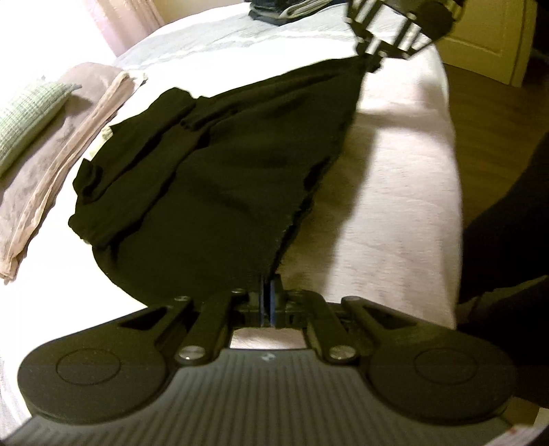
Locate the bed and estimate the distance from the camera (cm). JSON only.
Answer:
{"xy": [394, 192], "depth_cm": 25.6}

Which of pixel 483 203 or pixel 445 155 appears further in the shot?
pixel 483 203

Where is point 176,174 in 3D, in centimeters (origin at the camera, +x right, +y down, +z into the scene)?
(-14.1, -7.3, 35.1)

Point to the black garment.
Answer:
(213, 164)

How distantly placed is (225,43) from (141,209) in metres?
0.637

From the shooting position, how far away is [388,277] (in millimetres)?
217

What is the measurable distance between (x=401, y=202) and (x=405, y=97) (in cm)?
20.4

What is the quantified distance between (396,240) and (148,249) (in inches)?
11.34

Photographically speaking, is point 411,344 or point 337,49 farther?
point 337,49

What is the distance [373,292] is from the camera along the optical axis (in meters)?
0.214

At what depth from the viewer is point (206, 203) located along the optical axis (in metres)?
0.299

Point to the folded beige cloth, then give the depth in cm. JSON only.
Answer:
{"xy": [68, 150], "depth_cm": 52.1}

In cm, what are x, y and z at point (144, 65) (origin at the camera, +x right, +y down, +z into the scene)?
(-54.6, -67.5, 82.9)

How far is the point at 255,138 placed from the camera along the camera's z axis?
313mm

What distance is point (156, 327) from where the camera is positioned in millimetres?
72

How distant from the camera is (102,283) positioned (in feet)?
1.010

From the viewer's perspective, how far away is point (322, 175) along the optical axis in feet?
0.880

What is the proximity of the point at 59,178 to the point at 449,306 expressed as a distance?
0.845m

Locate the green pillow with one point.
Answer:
[26,113]

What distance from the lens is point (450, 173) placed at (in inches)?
9.93

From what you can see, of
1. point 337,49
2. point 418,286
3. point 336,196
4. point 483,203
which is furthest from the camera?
point 483,203
